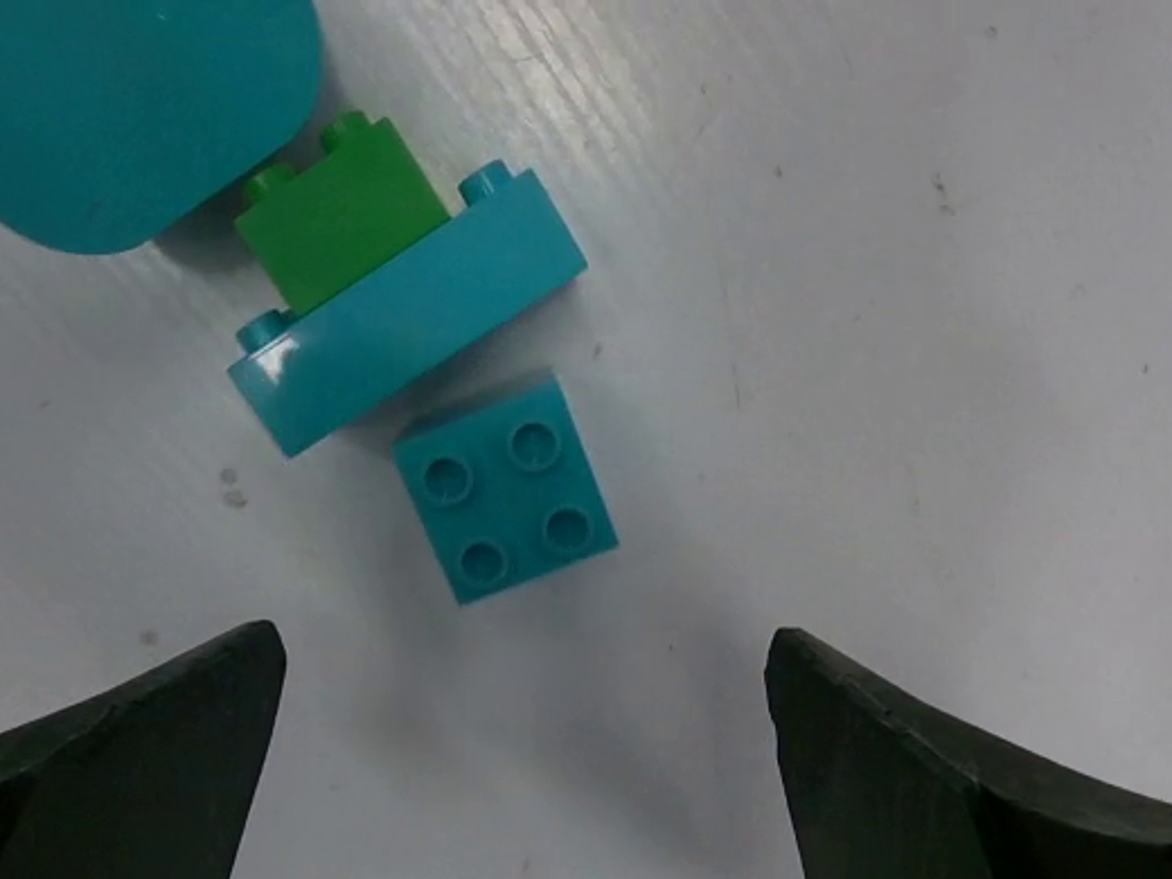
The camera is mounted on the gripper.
If the camera turned away from the green brick at <343, 208> by mistake, from which edge of the view would the green brick at <343, 208> leave, left or right?
Answer:
left
With pixel rows counted downward from the top edge, which has the smaller row number, the long teal brick at <411, 316> or the square teal brick at <505, 515>?
Answer:
the long teal brick
Would pulling the green brick at <343, 208> to the right bring it closer to the centre of the photo?
Answer:
yes
